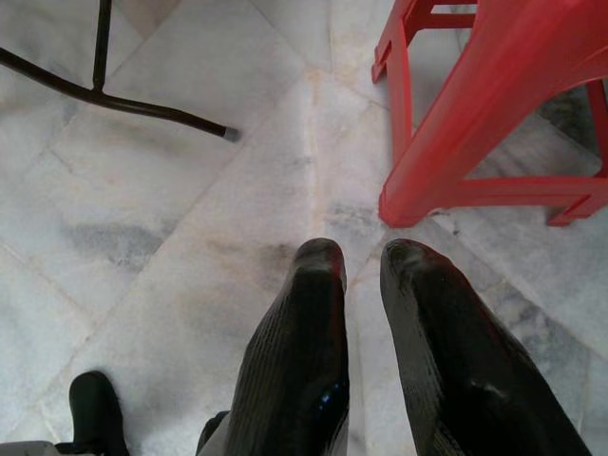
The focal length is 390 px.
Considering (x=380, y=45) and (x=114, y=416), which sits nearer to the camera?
(x=114, y=416)

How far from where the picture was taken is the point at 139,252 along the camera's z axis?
2.297ft

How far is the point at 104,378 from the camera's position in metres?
0.645

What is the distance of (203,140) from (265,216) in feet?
0.652

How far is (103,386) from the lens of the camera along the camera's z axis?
2.075 feet

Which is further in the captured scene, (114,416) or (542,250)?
(542,250)

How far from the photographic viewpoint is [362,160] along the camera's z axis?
0.726 meters

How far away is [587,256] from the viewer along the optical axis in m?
0.677

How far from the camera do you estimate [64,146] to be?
762 millimetres

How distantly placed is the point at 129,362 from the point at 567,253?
78.7cm

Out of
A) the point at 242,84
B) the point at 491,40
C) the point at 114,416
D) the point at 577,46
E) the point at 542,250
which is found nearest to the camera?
the point at 577,46

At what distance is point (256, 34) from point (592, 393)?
35.54 inches

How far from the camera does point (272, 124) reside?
0.750m

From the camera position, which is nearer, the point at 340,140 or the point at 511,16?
the point at 511,16

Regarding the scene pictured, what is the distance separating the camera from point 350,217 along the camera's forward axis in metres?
0.703

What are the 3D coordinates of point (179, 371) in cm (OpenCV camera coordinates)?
(-21.4, 24.9, 64.7)

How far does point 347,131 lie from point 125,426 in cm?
64.4

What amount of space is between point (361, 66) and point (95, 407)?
0.769m

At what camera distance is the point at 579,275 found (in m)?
0.672

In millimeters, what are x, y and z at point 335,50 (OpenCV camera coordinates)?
(61, -353, 784)

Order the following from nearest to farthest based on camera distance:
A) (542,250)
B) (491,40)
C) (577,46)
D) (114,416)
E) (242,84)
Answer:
(577,46) → (491,40) → (114,416) → (542,250) → (242,84)

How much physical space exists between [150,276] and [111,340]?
125 mm

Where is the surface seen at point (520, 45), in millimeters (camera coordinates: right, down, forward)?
(165, -138, 295)
